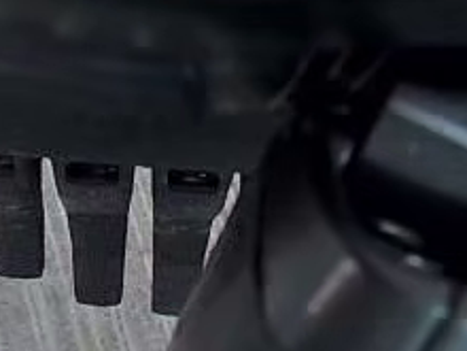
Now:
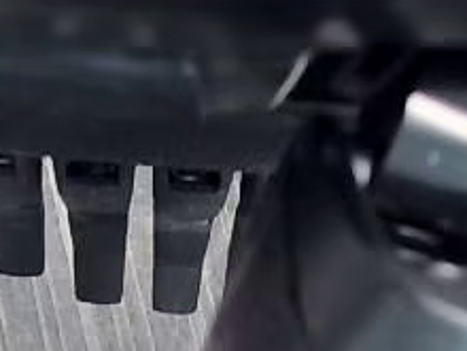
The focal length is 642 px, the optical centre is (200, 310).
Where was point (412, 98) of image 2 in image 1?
moved
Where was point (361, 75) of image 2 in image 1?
on the gripper
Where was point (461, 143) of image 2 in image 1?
moved
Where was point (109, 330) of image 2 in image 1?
out of view
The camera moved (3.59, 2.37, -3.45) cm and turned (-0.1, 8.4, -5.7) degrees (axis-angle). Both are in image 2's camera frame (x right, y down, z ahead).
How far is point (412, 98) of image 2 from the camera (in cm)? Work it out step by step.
Same point in image 1: it moved, so can't triangulate
Depth by eye ≈ 5.2 cm
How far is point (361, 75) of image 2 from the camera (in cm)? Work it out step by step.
Same point in image 1: it moves with the camera, so can't triangulate
Depth by eye ≈ 5.6 cm
